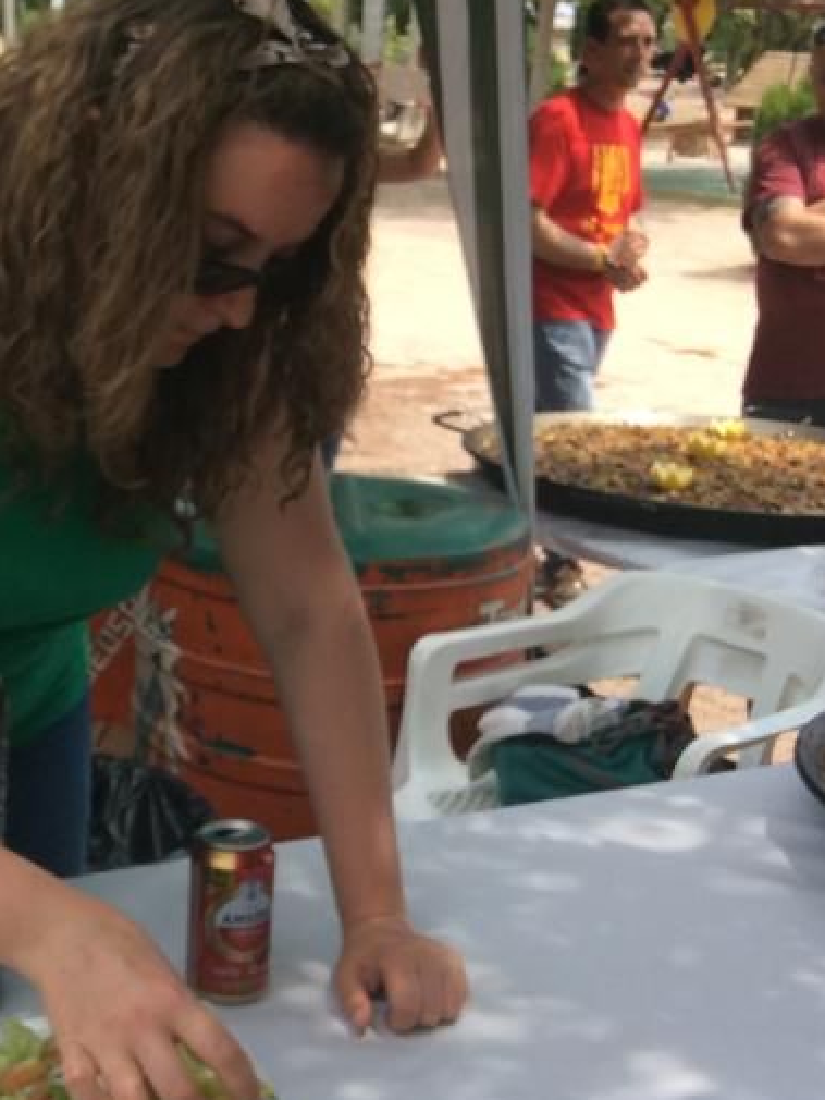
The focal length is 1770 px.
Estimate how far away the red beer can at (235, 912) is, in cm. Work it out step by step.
Edges: (235, 818), (225, 1005)
Physical size: about 16.8 cm
Apparent size = sqrt((235 - 225)^2 + (1005 - 818)^2) = 187 px
Depth = focal length * physical size / apparent size = 1770 * 16.8 / 187 = 159.0 cm
